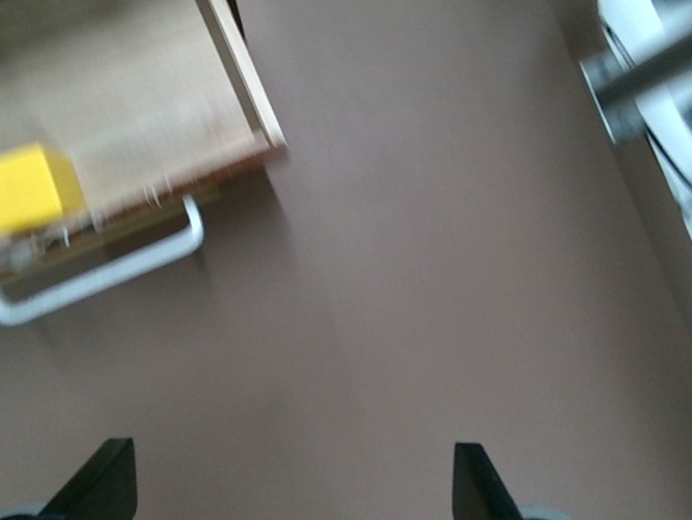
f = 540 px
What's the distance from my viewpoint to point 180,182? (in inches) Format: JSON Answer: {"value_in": 14.3}
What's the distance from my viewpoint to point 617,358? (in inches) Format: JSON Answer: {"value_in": 22.6}
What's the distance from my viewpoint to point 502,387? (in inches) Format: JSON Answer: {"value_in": 22.3}
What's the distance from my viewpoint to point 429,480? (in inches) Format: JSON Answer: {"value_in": 22.1}
